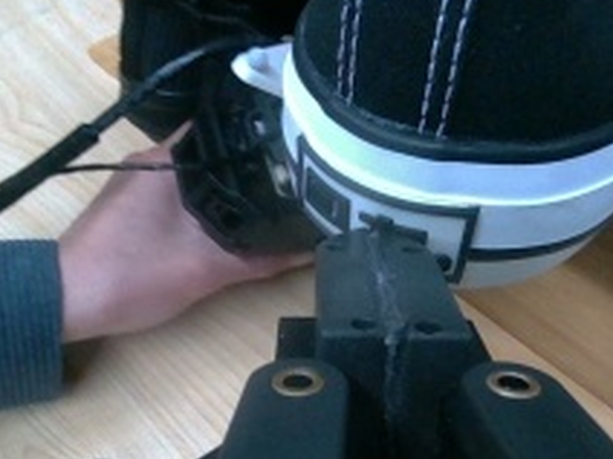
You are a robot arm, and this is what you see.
the surface at (65, 157) depth (from camera):
0.281 metres
the surface at (478, 191) observed depth:
0.132 metres
the surface at (368, 310) range from camera:
0.088 metres
